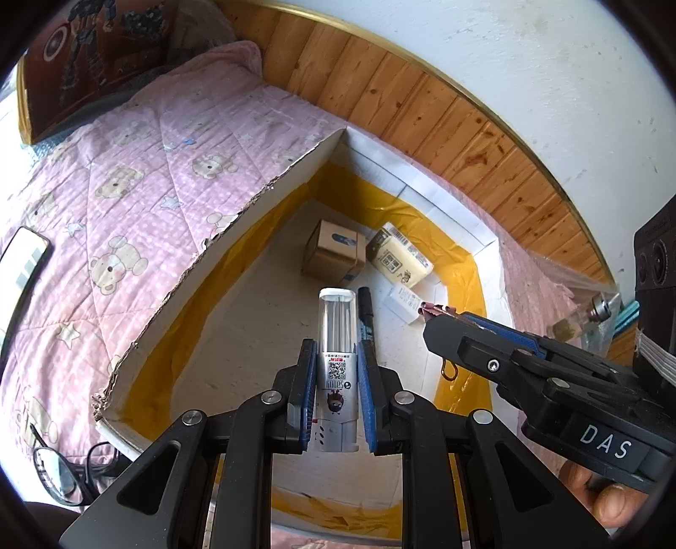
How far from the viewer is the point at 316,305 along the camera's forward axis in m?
0.257

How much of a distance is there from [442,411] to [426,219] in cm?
25.1

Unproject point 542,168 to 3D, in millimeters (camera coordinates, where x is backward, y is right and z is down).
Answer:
(-459, 527, -282)

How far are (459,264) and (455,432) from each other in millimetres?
285

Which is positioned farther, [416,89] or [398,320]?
[416,89]

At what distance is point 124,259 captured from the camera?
190 millimetres

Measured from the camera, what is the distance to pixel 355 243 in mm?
258

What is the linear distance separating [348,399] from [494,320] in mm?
183

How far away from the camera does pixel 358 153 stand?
255mm

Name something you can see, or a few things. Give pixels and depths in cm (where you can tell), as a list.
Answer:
- pink binder clip (435, 311)
- small brown carton (334, 254): 24.1 cm
- cream pack (399, 256): 28.4 cm
- black marker (366, 311): 26.4 cm
- white cardboard box (271, 199)
- phone (23, 262)

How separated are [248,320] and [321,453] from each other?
0.434 ft

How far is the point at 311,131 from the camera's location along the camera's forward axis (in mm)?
441

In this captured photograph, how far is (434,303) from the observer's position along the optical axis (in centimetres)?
32.2

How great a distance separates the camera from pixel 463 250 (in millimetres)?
296

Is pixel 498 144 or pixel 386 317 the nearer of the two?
pixel 386 317

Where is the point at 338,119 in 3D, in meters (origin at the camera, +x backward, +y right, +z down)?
(-0.524, 0.010, -0.371)

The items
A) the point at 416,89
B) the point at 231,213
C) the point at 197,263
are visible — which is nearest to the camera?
the point at 197,263

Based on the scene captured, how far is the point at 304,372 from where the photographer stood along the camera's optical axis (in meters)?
0.093
